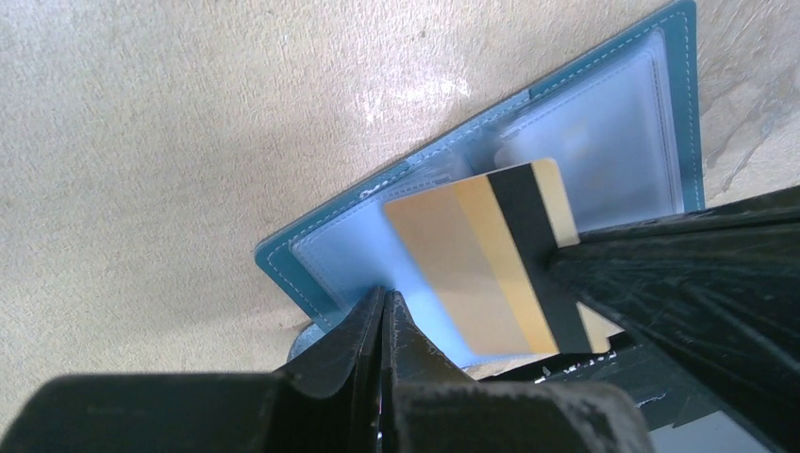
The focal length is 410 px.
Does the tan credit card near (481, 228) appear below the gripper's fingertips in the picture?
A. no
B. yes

A

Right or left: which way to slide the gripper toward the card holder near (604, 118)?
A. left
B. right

B

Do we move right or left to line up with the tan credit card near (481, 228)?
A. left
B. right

B

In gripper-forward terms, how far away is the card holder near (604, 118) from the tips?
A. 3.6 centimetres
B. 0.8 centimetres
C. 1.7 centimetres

A

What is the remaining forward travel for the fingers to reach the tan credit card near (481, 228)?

0.6 centimetres.

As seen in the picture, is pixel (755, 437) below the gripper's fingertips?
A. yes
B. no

A

